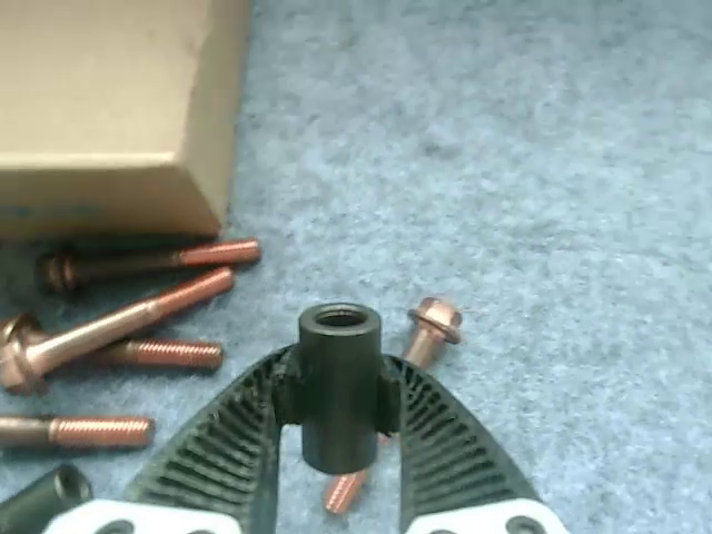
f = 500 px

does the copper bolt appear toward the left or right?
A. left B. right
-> A. left
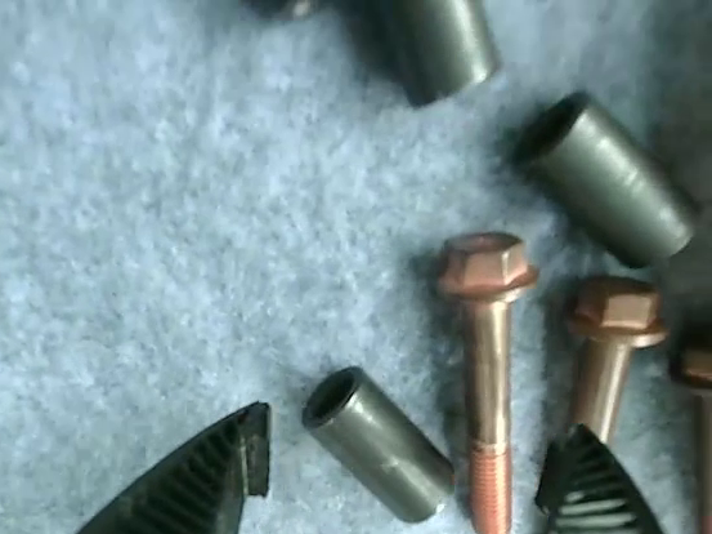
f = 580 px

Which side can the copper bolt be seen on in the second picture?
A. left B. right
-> B. right
